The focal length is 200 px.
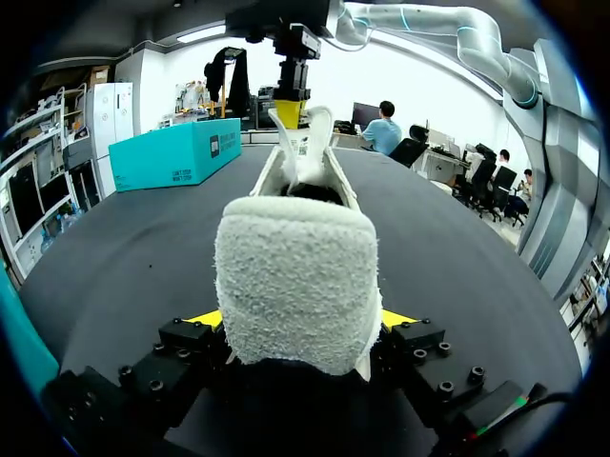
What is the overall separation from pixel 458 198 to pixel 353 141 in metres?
2.157

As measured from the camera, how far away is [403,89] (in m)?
2.366

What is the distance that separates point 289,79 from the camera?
0.153 m

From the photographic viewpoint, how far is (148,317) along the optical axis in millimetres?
121

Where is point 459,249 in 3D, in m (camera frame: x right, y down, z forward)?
(0.234, 0.024, 0.233)

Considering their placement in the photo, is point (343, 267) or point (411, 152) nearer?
point (343, 267)

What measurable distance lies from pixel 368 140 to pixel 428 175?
1313mm

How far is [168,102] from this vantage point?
2.333m

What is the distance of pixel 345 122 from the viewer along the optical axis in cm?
244.2

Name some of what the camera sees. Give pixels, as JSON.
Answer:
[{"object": "shoe tongue", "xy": [307, 142]}]

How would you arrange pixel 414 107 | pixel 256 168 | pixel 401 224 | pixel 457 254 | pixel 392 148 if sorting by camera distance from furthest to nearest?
pixel 414 107 > pixel 392 148 > pixel 256 168 > pixel 401 224 > pixel 457 254

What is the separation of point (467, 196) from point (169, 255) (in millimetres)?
3887

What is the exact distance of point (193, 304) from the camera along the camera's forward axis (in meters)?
0.143

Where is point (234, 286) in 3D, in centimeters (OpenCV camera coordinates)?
(-2.0, 1.5, 5.4)

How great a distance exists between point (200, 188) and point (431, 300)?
0.429 metres

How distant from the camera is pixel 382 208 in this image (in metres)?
0.330

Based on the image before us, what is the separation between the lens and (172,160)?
349 millimetres

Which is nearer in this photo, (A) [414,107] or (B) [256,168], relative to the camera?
(B) [256,168]
